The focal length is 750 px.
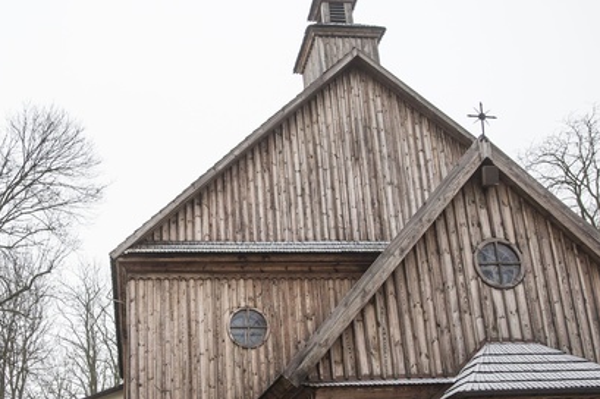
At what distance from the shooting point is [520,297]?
10421 mm

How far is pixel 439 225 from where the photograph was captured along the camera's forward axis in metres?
10.5

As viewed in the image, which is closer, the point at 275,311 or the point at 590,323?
the point at 590,323

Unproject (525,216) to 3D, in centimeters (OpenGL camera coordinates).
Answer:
(310, -26, -1087)

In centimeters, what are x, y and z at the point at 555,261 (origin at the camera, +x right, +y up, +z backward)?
(346, -87, -1070)

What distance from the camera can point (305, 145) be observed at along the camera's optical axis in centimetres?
1486

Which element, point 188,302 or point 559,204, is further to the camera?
point 188,302

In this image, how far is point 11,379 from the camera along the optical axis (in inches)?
1114

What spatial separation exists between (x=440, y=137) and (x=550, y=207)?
5.06 metres

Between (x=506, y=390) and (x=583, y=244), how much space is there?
3.17 meters

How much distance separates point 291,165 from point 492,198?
474cm

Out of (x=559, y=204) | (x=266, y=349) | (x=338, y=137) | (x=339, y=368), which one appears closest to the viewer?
(x=339, y=368)

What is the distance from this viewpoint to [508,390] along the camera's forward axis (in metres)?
8.41

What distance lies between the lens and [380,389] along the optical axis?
9.21 metres

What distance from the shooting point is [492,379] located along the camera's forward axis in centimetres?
880

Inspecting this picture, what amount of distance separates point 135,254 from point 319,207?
11.9 ft

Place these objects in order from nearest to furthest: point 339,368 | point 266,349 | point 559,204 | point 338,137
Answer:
point 339,368, point 559,204, point 266,349, point 338,137

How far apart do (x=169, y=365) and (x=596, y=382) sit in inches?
260

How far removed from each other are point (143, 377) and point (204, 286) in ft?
6.31

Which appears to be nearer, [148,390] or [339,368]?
[339,368]

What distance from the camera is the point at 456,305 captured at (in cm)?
1010

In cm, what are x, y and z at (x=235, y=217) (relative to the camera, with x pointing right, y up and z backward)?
(-120, -34, -1387)

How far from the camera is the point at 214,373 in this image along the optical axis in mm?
12439
